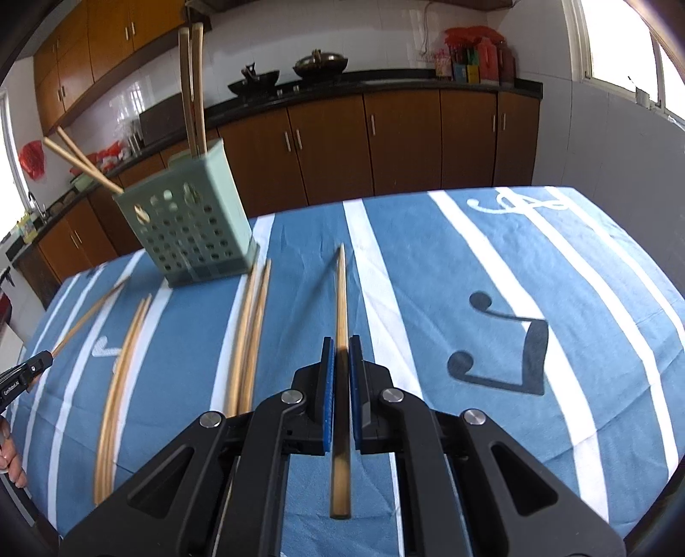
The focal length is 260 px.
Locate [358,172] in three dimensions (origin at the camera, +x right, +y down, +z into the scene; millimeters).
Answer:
(92, -584, 1371)

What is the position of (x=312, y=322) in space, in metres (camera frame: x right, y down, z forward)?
(-0.026, 0.038, 0.229)

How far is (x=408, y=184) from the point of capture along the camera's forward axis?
144.3 centimetres

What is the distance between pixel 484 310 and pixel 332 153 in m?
1.289

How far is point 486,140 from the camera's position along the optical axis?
125.0 centimetres

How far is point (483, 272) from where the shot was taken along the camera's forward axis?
0.801 feet

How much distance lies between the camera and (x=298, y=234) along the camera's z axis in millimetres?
337

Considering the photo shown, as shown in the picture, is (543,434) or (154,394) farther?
(154,394)

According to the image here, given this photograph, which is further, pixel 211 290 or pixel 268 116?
pixel 268 116

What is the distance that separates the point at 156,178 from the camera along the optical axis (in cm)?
19.4

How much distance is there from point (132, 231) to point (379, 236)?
73.95 inches

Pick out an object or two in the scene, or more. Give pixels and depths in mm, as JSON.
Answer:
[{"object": "green perforated holder", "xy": [189, 232], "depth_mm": 246}]

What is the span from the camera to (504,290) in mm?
222

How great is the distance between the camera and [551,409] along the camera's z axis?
12.9 centimetres

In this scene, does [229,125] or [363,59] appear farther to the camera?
[363,59]

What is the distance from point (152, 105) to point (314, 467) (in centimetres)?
235.0

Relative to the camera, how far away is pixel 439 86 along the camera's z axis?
1.053 meters

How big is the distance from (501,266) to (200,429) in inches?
11.33
